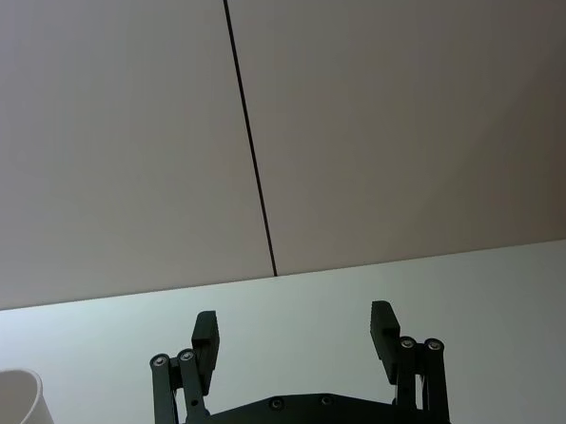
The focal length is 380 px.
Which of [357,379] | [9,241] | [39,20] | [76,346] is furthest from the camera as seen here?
[9,241]

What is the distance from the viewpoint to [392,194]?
0.491 m

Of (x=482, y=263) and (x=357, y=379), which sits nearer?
(x=357, y=379)

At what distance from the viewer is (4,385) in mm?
286

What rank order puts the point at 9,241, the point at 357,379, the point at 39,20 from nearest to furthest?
1. the point at 357,379
2. the point at 39,20
3. the point at 9,241

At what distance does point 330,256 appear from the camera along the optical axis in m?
0.535

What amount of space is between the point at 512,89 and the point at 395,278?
26.9cm

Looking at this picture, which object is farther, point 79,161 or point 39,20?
point 79,161

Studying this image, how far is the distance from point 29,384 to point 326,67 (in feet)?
1.334

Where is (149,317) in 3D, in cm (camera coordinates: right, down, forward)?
(-18.0, 14.2, 50.7)

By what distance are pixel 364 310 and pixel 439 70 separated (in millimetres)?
295

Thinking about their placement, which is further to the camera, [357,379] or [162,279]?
[162,279]

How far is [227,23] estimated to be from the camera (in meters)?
0.406

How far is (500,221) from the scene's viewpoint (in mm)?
506

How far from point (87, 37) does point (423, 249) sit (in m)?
0.499

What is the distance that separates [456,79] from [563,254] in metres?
0.280

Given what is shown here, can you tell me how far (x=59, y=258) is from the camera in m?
0.539

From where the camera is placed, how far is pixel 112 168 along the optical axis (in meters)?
0.480

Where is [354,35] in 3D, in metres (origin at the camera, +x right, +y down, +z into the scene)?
(0.079, -0.194, 0.407)

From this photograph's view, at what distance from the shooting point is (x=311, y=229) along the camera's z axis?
516 mm

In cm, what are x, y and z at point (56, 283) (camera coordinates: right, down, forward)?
(-33.8, 10.7, 55.8)

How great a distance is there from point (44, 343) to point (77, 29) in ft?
1.283

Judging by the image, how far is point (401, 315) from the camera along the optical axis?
0.445 meters
